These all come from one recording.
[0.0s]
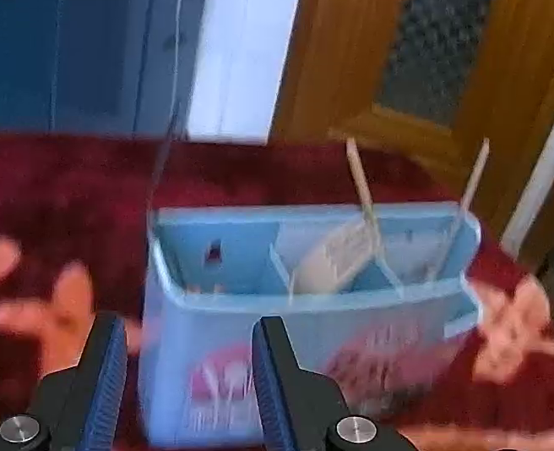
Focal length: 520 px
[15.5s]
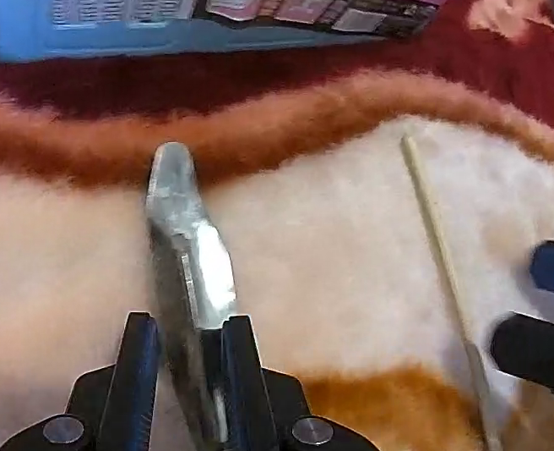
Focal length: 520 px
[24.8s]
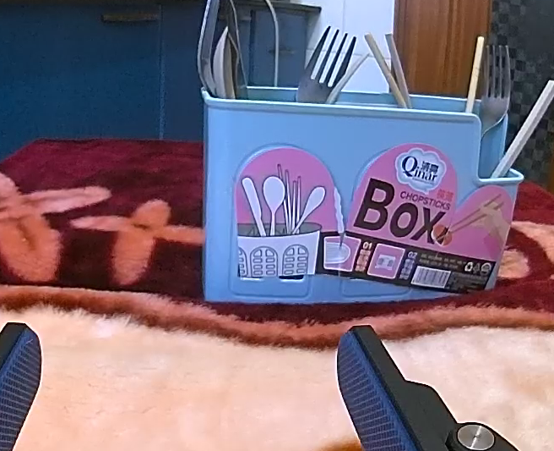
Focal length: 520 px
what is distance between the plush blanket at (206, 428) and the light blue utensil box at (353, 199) Close to 13.6 centimeters.
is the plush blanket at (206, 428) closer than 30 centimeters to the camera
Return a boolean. true
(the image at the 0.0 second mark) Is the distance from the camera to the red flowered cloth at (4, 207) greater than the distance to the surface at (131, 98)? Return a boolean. false
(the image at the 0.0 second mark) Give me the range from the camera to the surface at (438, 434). The camera is 30.0 centimeters from the surface at (438, 434).
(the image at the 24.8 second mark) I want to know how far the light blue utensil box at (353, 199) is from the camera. The depth is 26.6 centimeters.
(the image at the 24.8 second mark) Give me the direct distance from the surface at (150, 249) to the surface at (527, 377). About 23.2 centimeters.
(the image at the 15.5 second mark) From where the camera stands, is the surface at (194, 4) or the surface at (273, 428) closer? The surface at (273, 428) sits closer.
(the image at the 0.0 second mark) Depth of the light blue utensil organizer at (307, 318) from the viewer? Somewhere near 21.9 centimeters.
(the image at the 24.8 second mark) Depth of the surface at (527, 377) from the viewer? Its depth is about 22.7 centimeters.
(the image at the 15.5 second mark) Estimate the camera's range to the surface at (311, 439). Around 7.8 centimeters.
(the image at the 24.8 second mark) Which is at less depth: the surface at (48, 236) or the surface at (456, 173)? The surface at (456, 173) is the nearer one.
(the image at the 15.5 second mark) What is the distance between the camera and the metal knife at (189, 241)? Maybe 13.0 centimeters.
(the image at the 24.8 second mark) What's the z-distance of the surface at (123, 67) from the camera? Depth: 92.7 centimeters.
